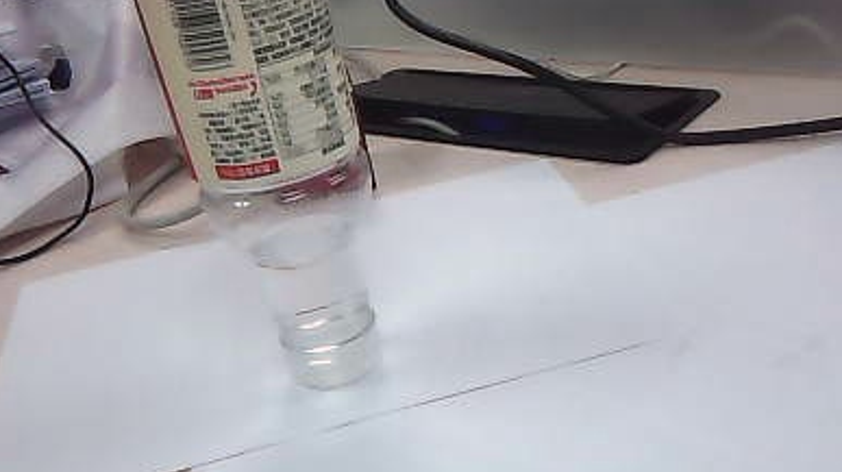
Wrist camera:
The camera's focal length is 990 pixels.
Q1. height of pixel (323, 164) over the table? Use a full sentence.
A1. Measured up from the table, pixel (323, 164) is at 96 millimeters.

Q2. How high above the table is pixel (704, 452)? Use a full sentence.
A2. Measured up from the table, pixel (704, 452) is at 0 millimeters.

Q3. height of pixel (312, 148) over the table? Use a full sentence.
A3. Pixel (312, 148) is 103 millimeters above the table.

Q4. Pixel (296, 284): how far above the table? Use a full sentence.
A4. Relative to the table, the height of pixel (296, 284) is 49 millimeters.

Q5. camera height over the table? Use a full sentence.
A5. The camera is 221 millimeters above the table.

